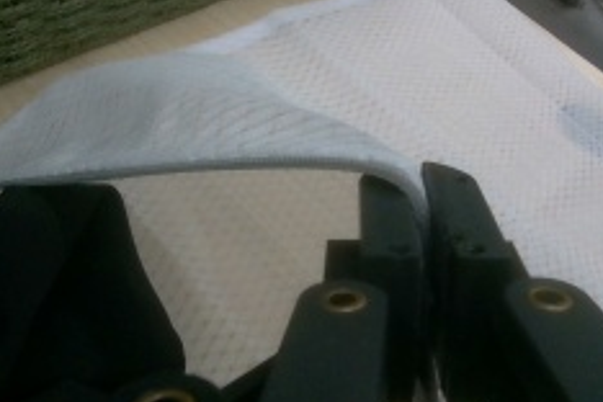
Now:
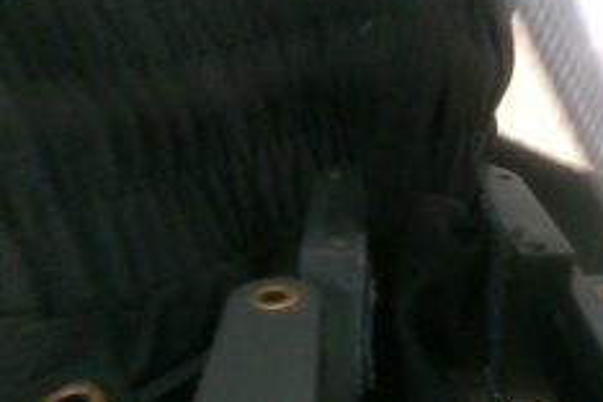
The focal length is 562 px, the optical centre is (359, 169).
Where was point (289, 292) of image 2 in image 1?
on the gripper
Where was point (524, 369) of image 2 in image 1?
on the gripper
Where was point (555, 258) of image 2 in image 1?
on the gripper
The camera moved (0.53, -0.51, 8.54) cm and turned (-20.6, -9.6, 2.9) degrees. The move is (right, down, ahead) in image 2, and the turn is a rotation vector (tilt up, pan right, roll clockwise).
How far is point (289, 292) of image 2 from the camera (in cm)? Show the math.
Same point in image 1: it moves with the camera, so can't triangulate
Depth by eye ≈ 6.8 cm
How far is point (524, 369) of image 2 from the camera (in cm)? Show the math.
Same point in image 1: it moves with the camera, so can't triangulate
Depth by eye ≈ 7.5 cm
